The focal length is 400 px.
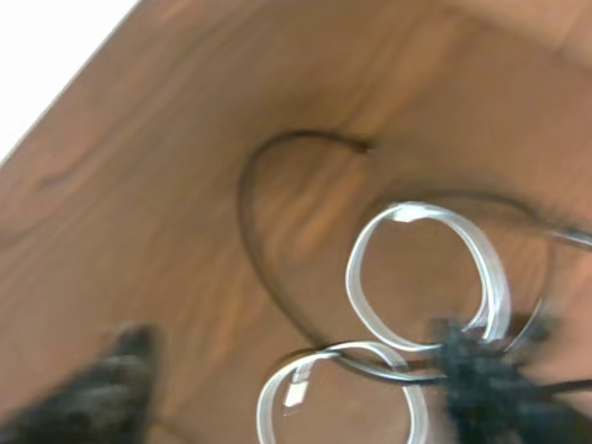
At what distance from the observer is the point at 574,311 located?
0.937ft

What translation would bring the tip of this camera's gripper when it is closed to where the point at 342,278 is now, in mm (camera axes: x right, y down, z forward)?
(40, 12, 236)

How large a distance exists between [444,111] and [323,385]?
248mm

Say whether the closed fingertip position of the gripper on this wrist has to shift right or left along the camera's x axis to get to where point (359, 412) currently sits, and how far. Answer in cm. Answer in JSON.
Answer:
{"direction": "right", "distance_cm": 5.0}

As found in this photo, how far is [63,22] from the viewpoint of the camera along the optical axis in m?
0.412

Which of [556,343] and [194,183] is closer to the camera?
[556,343]

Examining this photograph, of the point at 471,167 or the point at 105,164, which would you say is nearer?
the point at 471,167

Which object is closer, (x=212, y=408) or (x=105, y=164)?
(x=212, y=408)

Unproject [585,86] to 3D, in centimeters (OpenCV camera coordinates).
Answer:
(23.0, -10.8, 32.1)

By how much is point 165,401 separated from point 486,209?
31.0 centimetres

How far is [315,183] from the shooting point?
14.06 inches

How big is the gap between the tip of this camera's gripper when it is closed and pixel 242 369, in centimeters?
25.7

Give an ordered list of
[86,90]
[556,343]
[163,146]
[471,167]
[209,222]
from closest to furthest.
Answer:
[556,343] < [471,167] < [209,222] < [163,146] < [86,90]

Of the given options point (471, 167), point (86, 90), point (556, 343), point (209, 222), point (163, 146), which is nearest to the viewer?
point (556, 343)

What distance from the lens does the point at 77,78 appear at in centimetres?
46.2

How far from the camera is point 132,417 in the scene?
0.272 ft

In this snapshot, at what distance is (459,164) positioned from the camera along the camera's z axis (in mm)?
330

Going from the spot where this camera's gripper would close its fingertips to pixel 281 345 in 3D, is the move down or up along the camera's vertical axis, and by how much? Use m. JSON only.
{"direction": "down", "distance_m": 0.067}

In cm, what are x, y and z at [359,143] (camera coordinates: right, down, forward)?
(5.6, -6.9, 35.6)

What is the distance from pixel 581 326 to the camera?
28.2 centimetres

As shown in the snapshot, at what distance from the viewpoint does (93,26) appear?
437 mm

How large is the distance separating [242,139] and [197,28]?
153 mm

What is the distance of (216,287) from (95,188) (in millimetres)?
180

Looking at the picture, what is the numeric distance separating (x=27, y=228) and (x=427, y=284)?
41.1 centimetres

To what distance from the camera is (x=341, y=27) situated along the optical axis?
0.391 m

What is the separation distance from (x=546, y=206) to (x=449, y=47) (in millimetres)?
162

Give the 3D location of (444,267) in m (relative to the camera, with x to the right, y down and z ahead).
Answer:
(0.115, 0.035, 0.314)
